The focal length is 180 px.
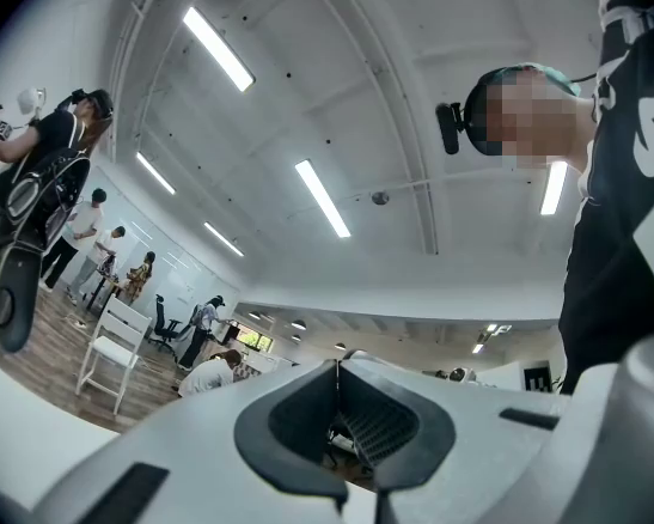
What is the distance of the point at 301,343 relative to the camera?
642.6 cm

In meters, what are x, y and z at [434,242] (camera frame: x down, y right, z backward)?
(-0.343, 1.736, -2.640)

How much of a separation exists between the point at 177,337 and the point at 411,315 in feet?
13.53

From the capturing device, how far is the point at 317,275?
3.99 m

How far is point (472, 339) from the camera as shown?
453.9 cm

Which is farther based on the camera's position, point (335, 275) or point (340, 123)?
point (335, 275)

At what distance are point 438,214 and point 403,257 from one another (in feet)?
3.47

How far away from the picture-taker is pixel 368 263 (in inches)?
136.52

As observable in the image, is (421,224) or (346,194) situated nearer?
(421,224)

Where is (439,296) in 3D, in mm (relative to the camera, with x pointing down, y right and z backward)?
(510, 1729, -2447)

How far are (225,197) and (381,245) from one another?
12.210 ft

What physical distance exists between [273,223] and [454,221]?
3655 millimetres

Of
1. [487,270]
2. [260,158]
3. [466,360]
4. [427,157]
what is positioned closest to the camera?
[427,157]

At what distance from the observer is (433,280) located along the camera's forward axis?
2629 mm

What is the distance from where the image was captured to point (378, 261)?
11.145 feet

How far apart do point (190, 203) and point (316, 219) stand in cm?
341.1

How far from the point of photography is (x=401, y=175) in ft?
7.41

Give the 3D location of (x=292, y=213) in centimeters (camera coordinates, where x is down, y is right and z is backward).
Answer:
(-100.1, -71.6, -366.1)

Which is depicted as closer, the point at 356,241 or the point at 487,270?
the point at 487,270

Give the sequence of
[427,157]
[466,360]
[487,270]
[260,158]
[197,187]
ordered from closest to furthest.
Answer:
[427,157] → [487,270] → [260,158] → [197,187] → [466,360]

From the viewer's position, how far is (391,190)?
2507 mm

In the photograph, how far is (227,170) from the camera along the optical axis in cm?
322.0

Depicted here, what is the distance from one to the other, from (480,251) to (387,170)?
79.60 inches
